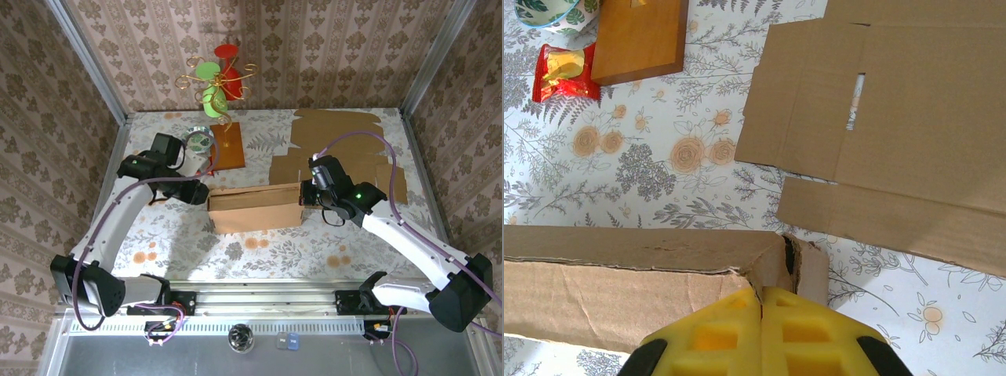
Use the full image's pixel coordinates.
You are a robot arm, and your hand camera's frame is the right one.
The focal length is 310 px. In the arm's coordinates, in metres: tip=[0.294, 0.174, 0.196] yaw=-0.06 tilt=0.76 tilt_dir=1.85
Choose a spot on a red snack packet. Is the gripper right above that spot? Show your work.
Red snack packet: at (558, 70)
Spot straight below the gripper: (824, 283)
Gap right in the image ≈ -0.309 m
Gap up in the image ≈ 0.263 m
Image right, in the arm's axes = (cos(yaw), sin(yaw)) = (cos(-0.06), sin(-0.06)) = (0.998, -0.060)
Image up, in the arm's axes = (-sin(yaw), cos(yaw)) = (0.060, 0.998)
Move = gap right × image right + gap up × image up = -0.309 × (0.998, -0.060) + 0.263 × (0.060, 0.998) = (-0.293, 0.281) m
New position = tip + move = (0.294, 0.174) + (-0.293, 0.281) = (0.001, 0.455) m
Length of the move = √((-0.293)² + 0.281²) = 0.406 m
Lined up (within 0.02 m)? 0.406 ≥ 0.02, so no
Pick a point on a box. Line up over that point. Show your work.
Box: at (881, 118)
Spot straight below the gripper: (824, 283)
Gap right in the image ≈ 0.062 m
Gap up in the image ≈ 0.142 m
Image right, in the arm's axes = (cos(yaw), sin(yaw)) = (cos(-0.06), sin(-0.06)) = (0.998, -0.060)
Image up, in the arm's axes = (-sin(yaw), cos(yaw)) = (0.060, 0.998)
Move = gap right × image right + gap up × image up = 0.062 × (0.998, -0.060) + 0.142 × (0.060, 0.998) = (0.070, 0.138) m
New position = tip + move = (0.294, 0.174) + (0.070, 0.138) = (0.364, 0.312) m
Length of the move = √(0.070² + 0.138²) = 0.155 m
Lined up to begin with (within 0.02 m)? 0.155 ≥ 0.02, so no
